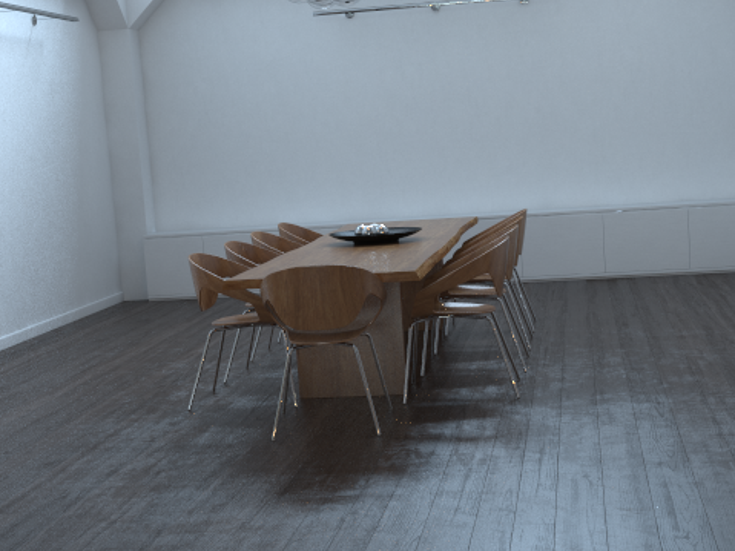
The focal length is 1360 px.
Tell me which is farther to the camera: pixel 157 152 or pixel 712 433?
pixel 157 152

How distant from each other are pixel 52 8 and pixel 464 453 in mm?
7217

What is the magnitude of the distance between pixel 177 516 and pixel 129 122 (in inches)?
319

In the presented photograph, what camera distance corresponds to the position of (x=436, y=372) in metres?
8.07

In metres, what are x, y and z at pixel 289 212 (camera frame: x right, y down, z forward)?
(-0.75, -0.60, 13.04)

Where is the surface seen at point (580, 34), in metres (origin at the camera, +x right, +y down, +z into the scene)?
(1.93, -2.18, 12.46)

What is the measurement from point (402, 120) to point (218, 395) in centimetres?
555

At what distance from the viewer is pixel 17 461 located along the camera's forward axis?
644 cm

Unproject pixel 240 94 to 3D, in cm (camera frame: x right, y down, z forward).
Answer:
(-121, -171, 1299)

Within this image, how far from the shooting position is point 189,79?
1304 cm

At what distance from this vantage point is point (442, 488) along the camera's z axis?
5.43m

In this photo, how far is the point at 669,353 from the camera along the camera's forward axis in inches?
321

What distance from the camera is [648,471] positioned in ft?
18.0

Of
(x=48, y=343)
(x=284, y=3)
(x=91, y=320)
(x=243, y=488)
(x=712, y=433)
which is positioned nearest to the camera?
(x=243, y=488)

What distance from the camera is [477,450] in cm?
604

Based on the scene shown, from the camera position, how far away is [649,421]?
6389 mm

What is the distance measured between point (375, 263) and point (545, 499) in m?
2.30

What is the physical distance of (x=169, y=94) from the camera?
42.9 ft

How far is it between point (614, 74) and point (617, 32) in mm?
368

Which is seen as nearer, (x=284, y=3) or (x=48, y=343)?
(x=48, y=343)

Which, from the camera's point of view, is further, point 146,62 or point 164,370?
point 146,62

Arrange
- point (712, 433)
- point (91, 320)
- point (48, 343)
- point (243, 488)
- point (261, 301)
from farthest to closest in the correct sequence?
point (91, 320) → point (48, 343) → point (261, 301) → point (712, 433) → point (243, 488)

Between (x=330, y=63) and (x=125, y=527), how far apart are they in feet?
27.0
